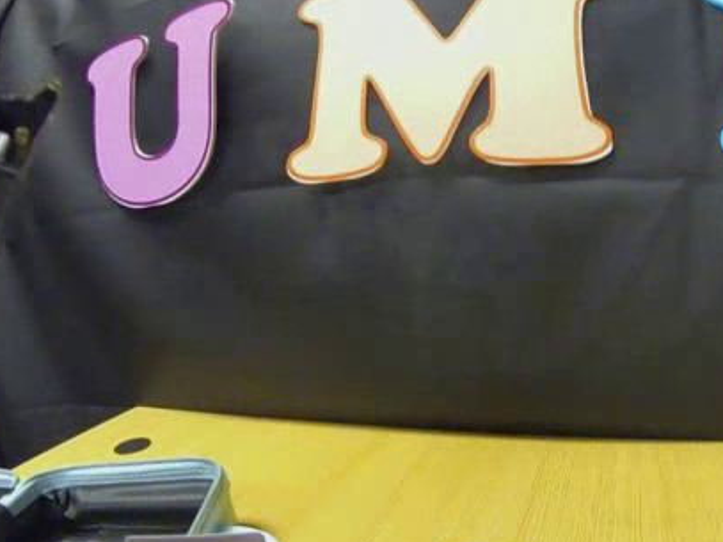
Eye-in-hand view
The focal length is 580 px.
Query: What's the range from the camera to the point at (462, 153), in millimeters? Digits only.
Result: 590
Query: what's the real distance the point at (555, 427) to the point at (560, 269)
[millimeters] Digits only.
Result: 200
Query: Looking at this photo, what's the depth of the point at (560, 269), in millimeters? Digits only.
Result: 554
